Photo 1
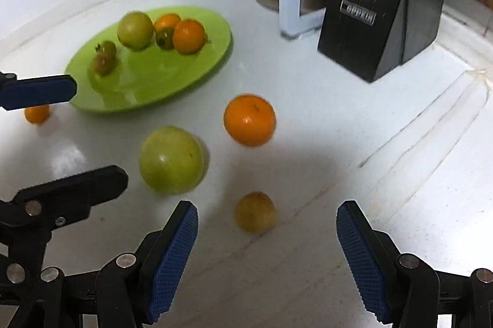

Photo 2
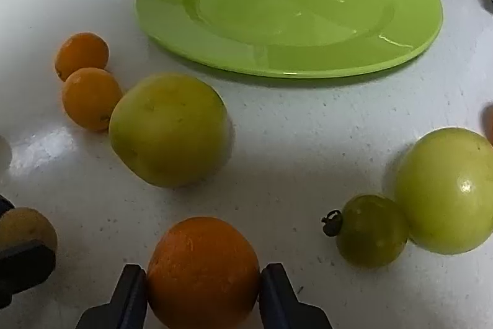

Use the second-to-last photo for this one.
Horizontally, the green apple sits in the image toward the left.
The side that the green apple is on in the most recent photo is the left.
